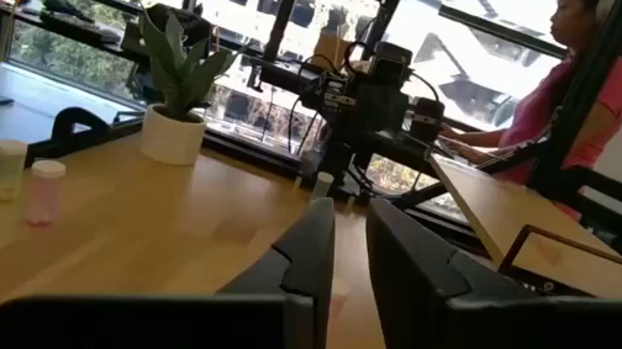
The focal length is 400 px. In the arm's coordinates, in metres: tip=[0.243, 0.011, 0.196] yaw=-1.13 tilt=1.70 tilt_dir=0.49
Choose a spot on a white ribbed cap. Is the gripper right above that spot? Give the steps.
White ribbed cap: pixel (47, 169)
Spot straight below the gripper: below the image
Error right in the image ≈ -0.233 m
Error up in the image ≈ 0.266 m
Image right, in the arm's axes = (cos(yaw), sin(yaw)) = (cos(-1.13), sin(-1.13)) = (0.427, -0.904)
Image up, in the arm's axes = (-sin(yaw), cos(yaw)) = (0.904, 0.427)
Move = error right × image right + error up × image up = -0.233 × (0.427, -0.904) + 0.266 × (0.904, 0.427) = (0.141, 0.324) m
New position = tip + move = (0.243, 0.011) + (0.141, 0.324) = (0.384, 0.335) m
Distance to move = √(0.141² + 0.324²) = 0.353 m
Lined up (within 0.02 m)? 0.353 ≥ 0.02, so no
